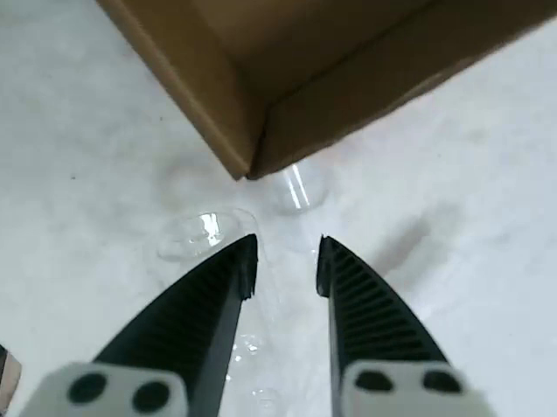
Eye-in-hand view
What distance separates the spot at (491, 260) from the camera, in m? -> That's 0.175 metres.
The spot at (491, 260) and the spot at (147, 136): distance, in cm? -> Best guess: 15.6 centimetres.
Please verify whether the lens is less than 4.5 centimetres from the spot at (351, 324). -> No
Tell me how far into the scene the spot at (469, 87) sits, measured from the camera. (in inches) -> It's roughly 5.6 inches from the lens.
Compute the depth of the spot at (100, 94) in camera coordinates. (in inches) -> Around 5.7 inches.
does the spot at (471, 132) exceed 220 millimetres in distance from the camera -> No
